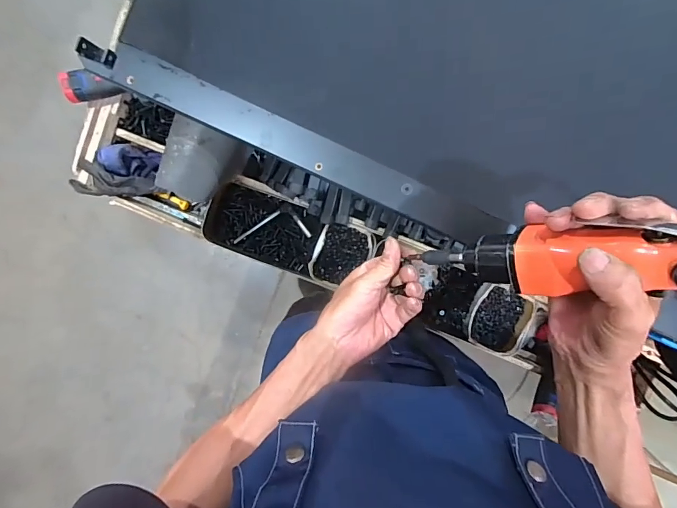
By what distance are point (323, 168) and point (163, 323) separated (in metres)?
1.192

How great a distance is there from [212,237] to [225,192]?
0.092 metres

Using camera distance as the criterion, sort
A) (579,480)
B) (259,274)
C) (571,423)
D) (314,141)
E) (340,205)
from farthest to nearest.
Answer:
(259,274) > (340,205) > (314,141) > (571,423) > (579,480)

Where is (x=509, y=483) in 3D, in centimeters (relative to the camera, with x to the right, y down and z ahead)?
(11.9, 16.0, 28.8)

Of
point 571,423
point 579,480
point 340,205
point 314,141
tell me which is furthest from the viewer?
point 340,205

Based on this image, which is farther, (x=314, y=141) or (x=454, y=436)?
(x=314, y=141)

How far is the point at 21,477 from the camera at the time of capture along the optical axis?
1621 millimetres

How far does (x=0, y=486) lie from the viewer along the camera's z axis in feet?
5.367

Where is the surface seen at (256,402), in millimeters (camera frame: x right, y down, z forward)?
(-83, 150, 418)

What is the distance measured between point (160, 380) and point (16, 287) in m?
0.620

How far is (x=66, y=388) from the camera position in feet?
4.966

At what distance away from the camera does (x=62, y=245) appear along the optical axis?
1.497 metres

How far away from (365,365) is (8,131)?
1.573 metres

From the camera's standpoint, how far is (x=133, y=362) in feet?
4.891

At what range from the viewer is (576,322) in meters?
0.328

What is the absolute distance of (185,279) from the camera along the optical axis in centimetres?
146.3

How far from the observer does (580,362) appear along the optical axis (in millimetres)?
333

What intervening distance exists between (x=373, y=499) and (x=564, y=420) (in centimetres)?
21.0

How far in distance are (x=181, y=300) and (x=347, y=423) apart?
4.143 feet

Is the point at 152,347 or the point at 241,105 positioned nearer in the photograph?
the point at 241,105

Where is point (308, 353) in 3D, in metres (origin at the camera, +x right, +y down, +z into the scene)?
(-0.031, 0.102, 0.426)

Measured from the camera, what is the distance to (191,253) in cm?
145.5

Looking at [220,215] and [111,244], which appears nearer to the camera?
[220,215]
